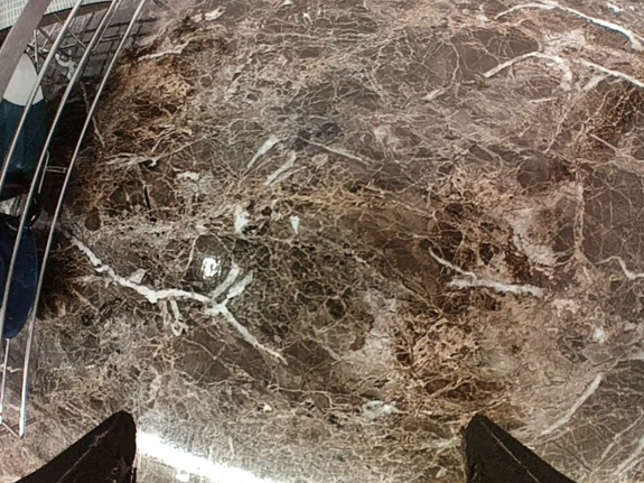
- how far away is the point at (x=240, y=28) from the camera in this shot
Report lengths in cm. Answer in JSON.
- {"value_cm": 23.3}
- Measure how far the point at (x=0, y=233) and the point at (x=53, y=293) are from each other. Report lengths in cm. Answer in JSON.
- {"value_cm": 6.5}
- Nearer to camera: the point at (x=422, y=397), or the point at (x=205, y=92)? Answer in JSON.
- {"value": "point at (x=422, y=397)"}
